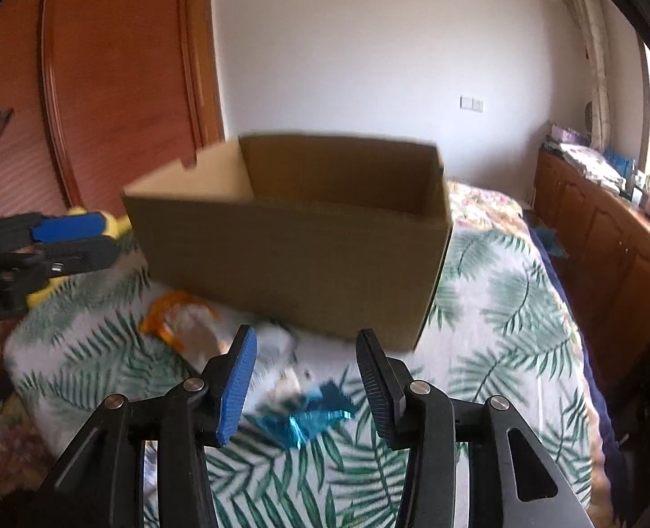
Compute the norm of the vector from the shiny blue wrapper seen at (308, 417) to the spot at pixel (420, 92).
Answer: 2.007 m
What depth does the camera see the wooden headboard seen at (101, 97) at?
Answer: 0.580 m
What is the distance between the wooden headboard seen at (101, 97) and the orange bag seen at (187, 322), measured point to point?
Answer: 0.956 m
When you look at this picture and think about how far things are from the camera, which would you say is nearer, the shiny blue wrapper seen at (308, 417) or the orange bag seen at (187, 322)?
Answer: The shiny blue wrapper
